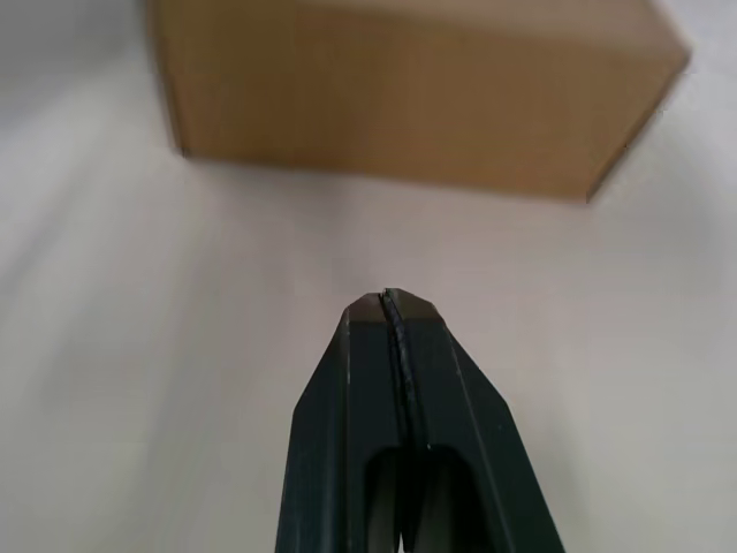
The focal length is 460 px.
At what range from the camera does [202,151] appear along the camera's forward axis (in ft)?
0.534

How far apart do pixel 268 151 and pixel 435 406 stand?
125 millimetres

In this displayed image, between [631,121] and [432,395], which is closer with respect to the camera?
[432,395]

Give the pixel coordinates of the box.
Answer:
[404, 92]

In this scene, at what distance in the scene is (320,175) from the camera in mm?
162

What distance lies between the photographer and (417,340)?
7.0 centimetres

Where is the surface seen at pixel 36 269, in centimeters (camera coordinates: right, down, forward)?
(-9.6, -0.1, 13.2)

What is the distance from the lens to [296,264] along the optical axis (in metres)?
0.139

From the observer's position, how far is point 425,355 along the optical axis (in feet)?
0.221

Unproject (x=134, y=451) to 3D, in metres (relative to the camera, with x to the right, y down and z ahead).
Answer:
(-0.053, 0.041, 0.104)

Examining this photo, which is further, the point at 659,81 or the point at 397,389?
the point at 659,81

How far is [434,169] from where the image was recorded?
0.165 metres

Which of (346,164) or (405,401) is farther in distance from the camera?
(346,164)

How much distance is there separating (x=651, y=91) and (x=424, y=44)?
2.99 inches

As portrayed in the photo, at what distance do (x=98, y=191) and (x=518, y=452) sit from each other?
15.0 centimetres

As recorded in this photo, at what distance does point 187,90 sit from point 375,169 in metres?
0.068

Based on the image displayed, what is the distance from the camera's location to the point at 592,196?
175mm

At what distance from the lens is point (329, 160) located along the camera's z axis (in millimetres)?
162
